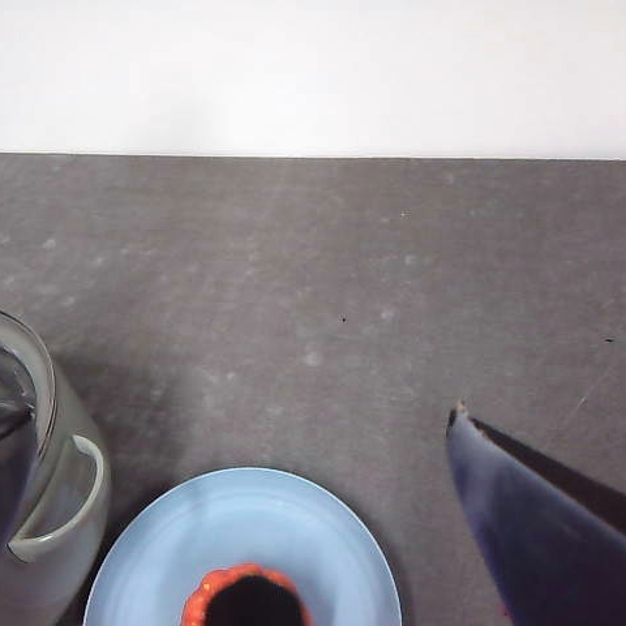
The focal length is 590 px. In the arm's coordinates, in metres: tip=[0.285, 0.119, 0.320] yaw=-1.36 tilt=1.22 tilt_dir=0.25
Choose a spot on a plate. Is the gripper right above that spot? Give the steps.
Plate: at (208, 521)
Spot straight below the gripper: below the image
Offset right in the image ~ -0.054 m
Offset up in the image ~ 0.139 m
Image right, in the arm's axes = (cos(yaw), sin(yaw)) = (cos(-1.36), sin(-1.36)) = (0.209, -0.978)
Image up, in the arm's axes = (-sin(yaw), cos(yaw)) = (0.978, 0.209)
Move = offset right * image right + offset up * image up = -0.054 * (0.209, -0.978) + 0.139 * (0.978, 0.209) = (0.125, 0.082) m
Target = tip + move = (0.285, 0.119) + (0.125, 0.082) = (0.410, 0.201) m
Distance to move = sqrt(0.125**2 + 0.082**2) = 0.149 m
Lined up (within 0.02 m)? 0.149 >= 0.02, so no
